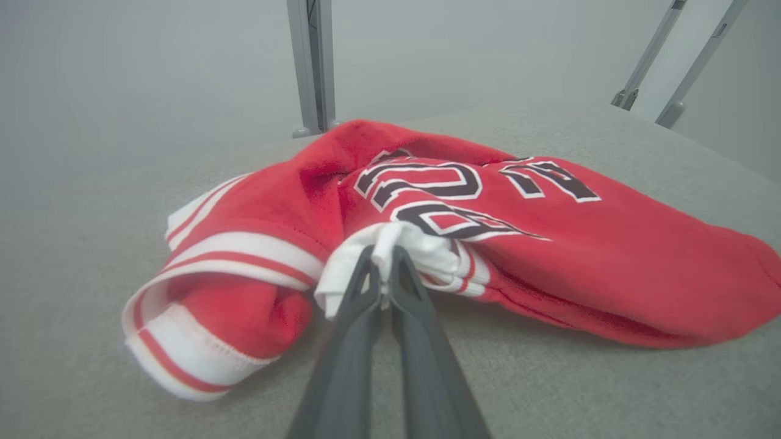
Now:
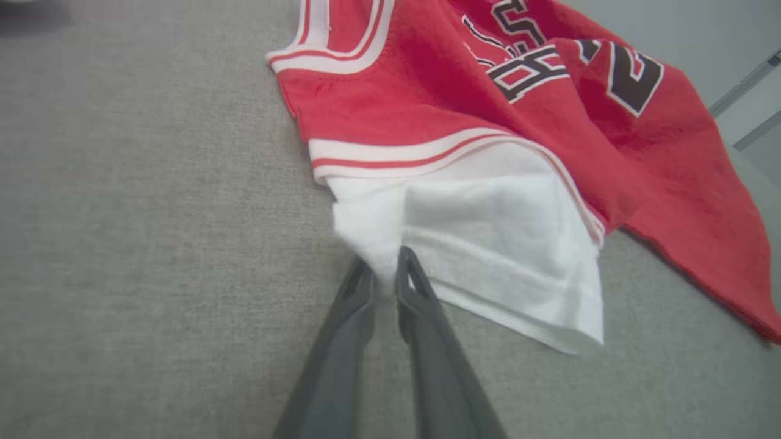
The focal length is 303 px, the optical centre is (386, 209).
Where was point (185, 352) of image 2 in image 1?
out of view
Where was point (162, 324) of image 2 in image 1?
out of view
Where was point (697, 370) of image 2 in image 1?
out of view
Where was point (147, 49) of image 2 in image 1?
out of view
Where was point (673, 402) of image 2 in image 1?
out of view
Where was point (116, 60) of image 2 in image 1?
out of view
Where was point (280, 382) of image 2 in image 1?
out of view
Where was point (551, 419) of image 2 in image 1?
out of view
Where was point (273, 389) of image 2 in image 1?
out of view
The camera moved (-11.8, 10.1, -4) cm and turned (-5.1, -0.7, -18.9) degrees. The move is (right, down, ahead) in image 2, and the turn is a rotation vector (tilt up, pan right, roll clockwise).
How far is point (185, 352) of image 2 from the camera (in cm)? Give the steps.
In image 1: out of view, so can't triangulate
Estimated depth ≈ 8.4 cm
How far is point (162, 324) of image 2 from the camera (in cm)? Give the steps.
In image 1: out of view, so can't triangulate
Estimated depth ≈ 8.5 cm
